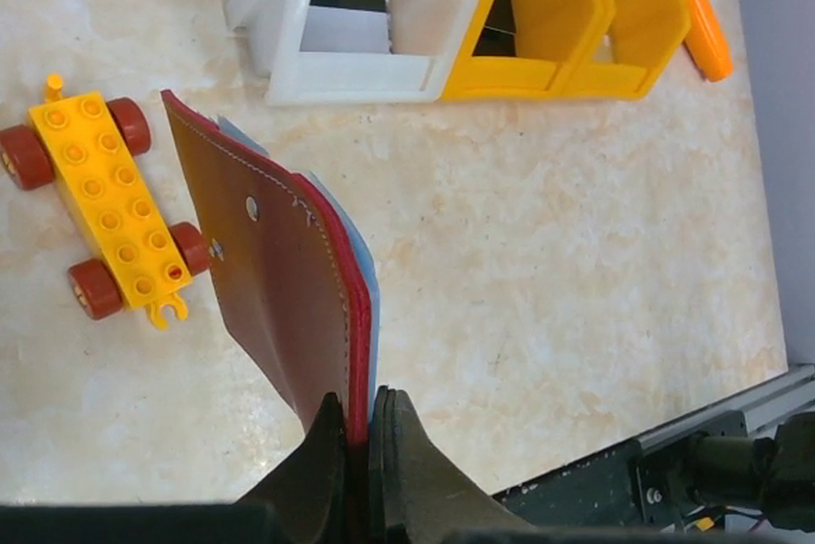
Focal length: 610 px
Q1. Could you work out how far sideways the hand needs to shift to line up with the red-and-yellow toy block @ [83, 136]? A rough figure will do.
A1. Maybe 0.13 m to the left.

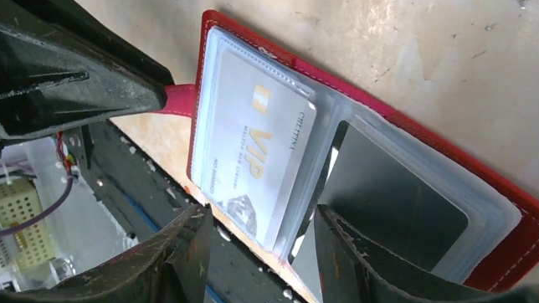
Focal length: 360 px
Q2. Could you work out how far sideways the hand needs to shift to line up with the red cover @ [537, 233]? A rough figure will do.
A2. Maybe 0.08 m to the right.

